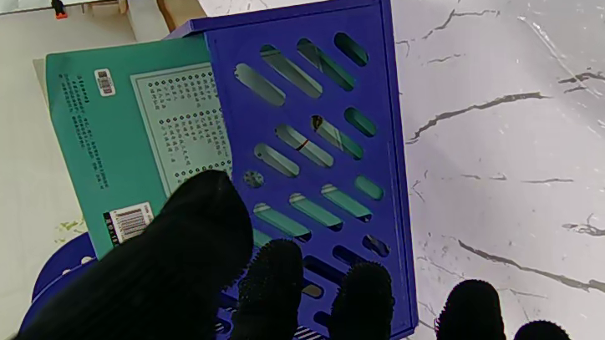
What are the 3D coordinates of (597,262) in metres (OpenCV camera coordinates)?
(0.134, 0.042, 0.196)

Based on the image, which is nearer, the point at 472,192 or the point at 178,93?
the point at 472,192

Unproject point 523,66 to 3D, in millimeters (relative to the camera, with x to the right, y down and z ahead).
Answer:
(103, -48, 215)

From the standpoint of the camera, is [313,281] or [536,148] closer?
[536,148]

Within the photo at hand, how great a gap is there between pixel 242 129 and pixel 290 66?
0.049 meters

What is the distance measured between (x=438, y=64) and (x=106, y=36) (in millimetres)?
1000

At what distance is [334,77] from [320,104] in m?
0.020

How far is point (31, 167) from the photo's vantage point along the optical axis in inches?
32.02

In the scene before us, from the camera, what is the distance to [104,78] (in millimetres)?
288

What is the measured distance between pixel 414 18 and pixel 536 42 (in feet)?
0.305

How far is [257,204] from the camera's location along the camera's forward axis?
0.988 feet

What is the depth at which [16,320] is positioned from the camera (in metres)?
0.604

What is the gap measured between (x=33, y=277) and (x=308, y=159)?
1.782ft

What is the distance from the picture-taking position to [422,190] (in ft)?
1.044

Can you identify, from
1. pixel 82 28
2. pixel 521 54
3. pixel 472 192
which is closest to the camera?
pixel 521 54

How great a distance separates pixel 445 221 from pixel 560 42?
138mm

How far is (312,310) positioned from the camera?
1.069 feet

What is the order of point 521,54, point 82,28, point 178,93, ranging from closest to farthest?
point 521,54 → point 178,93 → point 82,28

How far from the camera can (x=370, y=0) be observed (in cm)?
30.1

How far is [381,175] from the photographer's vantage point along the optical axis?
1.071ft

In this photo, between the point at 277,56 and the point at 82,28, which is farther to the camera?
the point at 82,28

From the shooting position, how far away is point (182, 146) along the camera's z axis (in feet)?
0.971

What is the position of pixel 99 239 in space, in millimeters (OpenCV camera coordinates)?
(-122, 43, 279)
